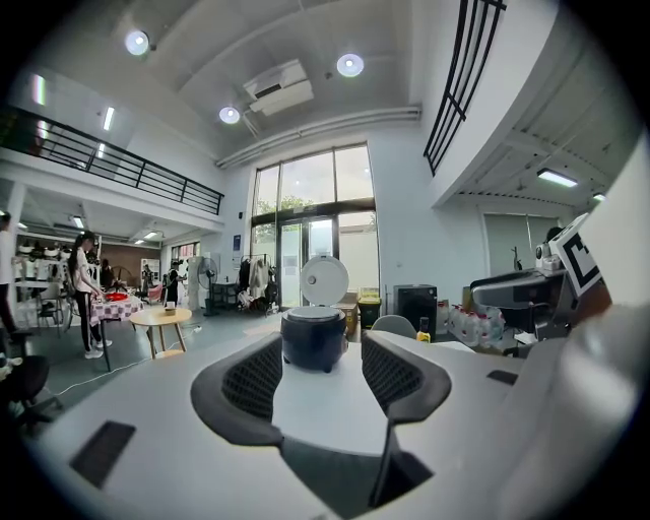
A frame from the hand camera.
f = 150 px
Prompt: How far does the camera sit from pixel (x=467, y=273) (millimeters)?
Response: 2831 millimeters

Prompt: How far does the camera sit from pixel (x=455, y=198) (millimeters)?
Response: 2971 millimeters

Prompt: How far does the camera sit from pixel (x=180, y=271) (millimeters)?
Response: 5365 millimeters

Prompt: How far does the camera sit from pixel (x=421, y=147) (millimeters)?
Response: 3232 millimeters

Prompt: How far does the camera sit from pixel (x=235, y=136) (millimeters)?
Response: 4395 millimeters

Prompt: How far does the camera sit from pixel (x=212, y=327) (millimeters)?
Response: 2725 millimeters

